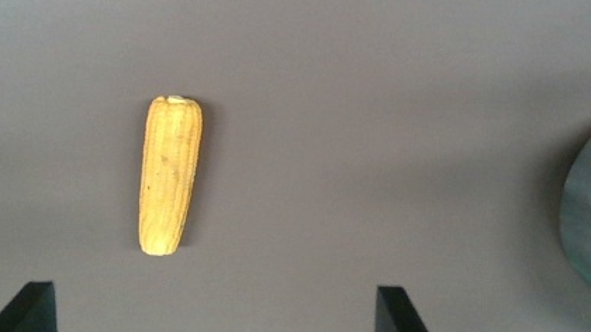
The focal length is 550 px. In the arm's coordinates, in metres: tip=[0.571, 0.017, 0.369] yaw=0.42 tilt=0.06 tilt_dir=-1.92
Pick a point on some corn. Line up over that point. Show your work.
Corn: pixel (173, 116)
Going straight down, the gripper lands at: (257, 102)
Gap right in the image ~ -0.074 m
Gap up in the image ~ -0.005 m
Image right, in the arm's axes = (cos(yaw), sin(yaw)) = (cos(0.42), sin(0.42)) = (0.913, 0.408)
Image up, in the arm's axes = (-sin(yaw), cos(yaw)) = (-0.408, 0.913)
Move = gap right * image right + gap up * image up = -0.074 * (0.913, 0.408) + (-0.005) * (-0.408, 0.913) = (-0.066, -0.035) m
Target = tip + move = (0.571, 0.017) + (-0.066, -0.035) = (0.505, -0.018) m
Distance to move = sqrt((-0.066)**2 + (-0.035)**2) = 0.075 m
Lined up before the move (within 0.02 m)? 0.075 >= 0.02, so no
